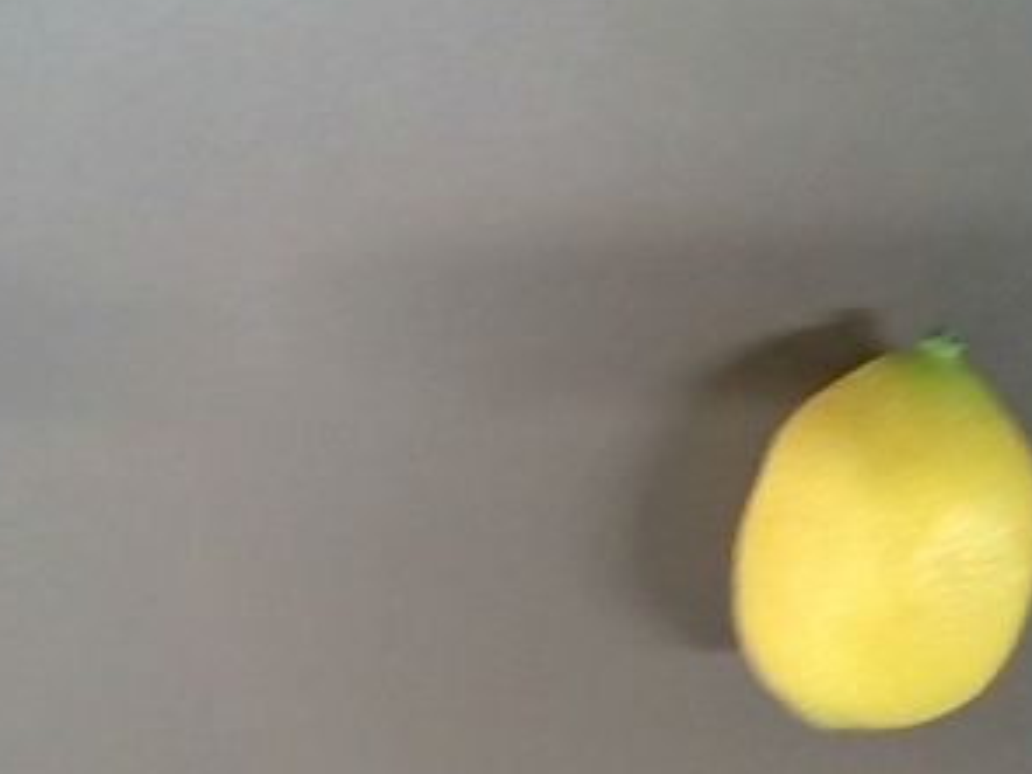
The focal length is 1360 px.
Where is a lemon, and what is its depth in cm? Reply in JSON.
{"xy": [893, 516], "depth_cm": 28.1}
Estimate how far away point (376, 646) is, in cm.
36.9
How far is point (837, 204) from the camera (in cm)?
31.2
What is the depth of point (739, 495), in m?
0.34
